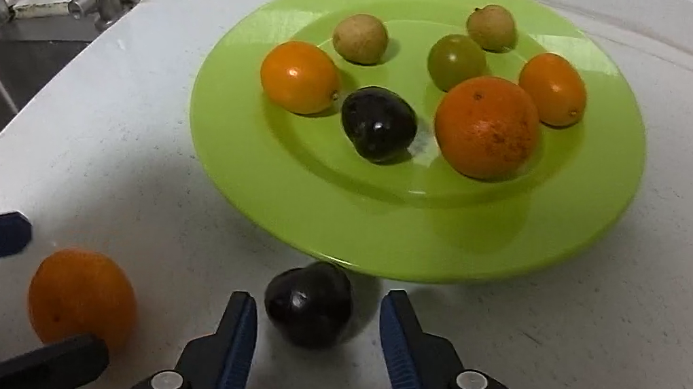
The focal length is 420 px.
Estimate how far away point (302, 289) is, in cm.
11.4
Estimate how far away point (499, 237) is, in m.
0.130
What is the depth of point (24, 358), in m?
0.086
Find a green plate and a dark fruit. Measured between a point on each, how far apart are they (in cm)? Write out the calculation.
Green plate: at (571, 246), depth: about 12.0 cm
Dark fruit: at (310, 306), depth: about 11.3 cm
Gap across the image: about 8.8 cm
Depth gap = 12.0 - 11.3 = 0.7 cm
Distance = sqrt(gap across the image^2 + depth gap^2) = sqrt(8.8^2 + 0.7^2) = 8.8 cm
